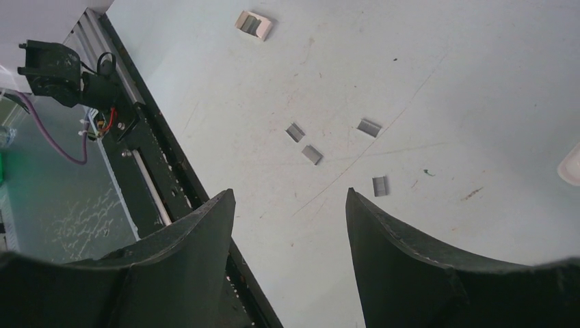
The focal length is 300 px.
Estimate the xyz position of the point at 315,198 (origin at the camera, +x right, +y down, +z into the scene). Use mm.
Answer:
(29, 43, 372)

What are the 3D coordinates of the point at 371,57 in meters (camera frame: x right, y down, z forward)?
(0.099, -0.135, 0.371)

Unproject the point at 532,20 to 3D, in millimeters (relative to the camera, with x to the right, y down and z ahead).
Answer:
(245, -146, 298)

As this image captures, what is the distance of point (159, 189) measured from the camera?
50.0cm

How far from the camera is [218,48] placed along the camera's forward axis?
495 mm

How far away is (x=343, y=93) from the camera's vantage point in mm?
379

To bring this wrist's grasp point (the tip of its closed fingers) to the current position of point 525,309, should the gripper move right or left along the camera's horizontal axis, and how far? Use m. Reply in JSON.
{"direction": "right", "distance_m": 0.034}

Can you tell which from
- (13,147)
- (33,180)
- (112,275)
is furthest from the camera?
(13,147)

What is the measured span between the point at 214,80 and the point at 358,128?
10.34 inches

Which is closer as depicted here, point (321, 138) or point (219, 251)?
point (219, 251)

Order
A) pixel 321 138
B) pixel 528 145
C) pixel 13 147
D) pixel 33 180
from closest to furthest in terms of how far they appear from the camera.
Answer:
1. pixel 528 145
2. pixel 321 138
3. pixel 33 180
4. pixel 13 147

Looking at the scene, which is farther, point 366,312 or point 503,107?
point 503,107

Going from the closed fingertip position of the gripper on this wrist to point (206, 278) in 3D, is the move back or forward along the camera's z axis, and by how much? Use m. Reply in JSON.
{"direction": "back", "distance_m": 0.050}

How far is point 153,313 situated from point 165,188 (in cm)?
46.8

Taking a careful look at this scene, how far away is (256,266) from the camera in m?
0.392

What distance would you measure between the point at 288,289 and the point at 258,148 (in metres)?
0.192

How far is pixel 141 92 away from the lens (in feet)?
1.882

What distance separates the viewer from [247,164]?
42.7 centimetres

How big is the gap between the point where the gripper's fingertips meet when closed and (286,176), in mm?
246

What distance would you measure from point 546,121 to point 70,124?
84.0 cm

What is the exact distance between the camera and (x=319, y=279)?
0.352 m

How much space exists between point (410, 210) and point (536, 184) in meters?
0.116

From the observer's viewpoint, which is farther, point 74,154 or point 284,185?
point 74,154

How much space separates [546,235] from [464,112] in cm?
13.8

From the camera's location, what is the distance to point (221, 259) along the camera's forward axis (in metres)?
0.121

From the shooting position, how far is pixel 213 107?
0.477 metres

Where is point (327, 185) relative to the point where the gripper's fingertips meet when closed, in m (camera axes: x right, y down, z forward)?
(0.045, 0.010, 0.218)
